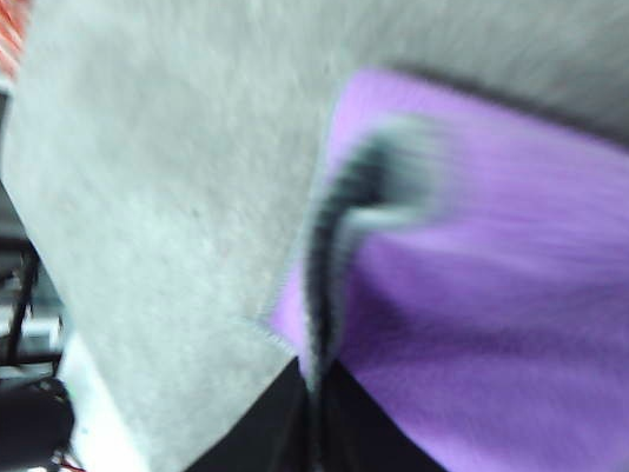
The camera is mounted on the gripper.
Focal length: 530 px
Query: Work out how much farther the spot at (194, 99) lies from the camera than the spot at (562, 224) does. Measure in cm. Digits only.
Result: 18.1
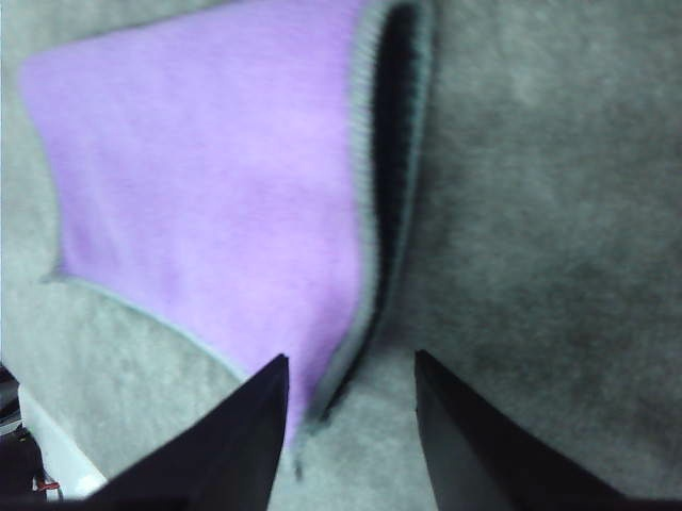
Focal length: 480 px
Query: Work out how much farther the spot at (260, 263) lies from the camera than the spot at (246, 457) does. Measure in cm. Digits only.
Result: 7.2
